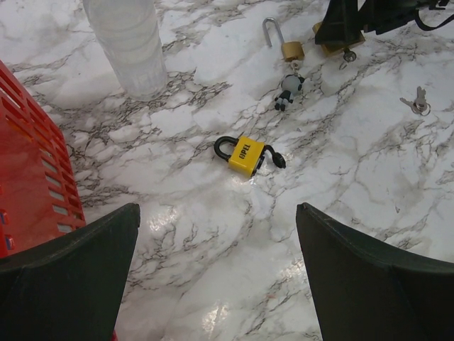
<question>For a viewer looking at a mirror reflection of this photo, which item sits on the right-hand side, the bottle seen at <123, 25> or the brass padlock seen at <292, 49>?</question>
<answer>The bottle.</answer>
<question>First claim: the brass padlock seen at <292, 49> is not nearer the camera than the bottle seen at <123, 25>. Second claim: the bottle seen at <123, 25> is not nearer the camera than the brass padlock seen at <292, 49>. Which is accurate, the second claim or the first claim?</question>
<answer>The first claim.</answer>
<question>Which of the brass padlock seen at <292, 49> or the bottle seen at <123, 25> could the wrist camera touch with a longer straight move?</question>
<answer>The brass padlock.</answer>
